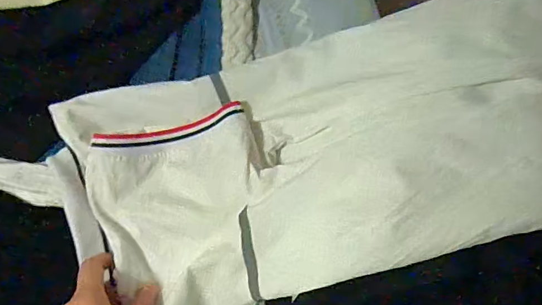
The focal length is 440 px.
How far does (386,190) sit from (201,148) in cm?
18.3

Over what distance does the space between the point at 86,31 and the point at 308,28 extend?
9.13 inches

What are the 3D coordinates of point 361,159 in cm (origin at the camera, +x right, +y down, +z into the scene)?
(8.1, 0.7, 38.2)

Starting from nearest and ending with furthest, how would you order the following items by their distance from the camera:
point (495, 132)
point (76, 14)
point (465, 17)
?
1. point (495, 132)
2. point (465, 17)
3. point (76, 14)

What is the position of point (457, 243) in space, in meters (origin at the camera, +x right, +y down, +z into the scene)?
(0.152, 0.074, 0.346)

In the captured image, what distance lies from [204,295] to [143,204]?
0.344 feet

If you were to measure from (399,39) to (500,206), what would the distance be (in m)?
0.18

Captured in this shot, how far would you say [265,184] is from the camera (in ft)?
1.32

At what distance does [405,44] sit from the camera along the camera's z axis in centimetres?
42.5

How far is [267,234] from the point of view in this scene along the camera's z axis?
38.8 cm

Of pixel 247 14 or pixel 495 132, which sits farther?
pixel 247 14

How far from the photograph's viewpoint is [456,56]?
39.9cm

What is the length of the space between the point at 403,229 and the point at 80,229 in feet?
1.00

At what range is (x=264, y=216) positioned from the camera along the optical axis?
394 mm

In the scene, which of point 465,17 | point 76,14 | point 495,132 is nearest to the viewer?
point 495,132

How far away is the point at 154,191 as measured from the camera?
42.6cm

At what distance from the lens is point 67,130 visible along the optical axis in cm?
43.4

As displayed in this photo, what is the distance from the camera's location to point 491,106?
1.251 feet

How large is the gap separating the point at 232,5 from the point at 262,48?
5.3cm

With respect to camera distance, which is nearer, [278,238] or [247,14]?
[278,238]

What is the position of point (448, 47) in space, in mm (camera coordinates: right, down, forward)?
(167, -98, 405)

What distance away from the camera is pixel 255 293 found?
1.235 ft

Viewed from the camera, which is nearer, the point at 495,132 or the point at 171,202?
the point at 495,132
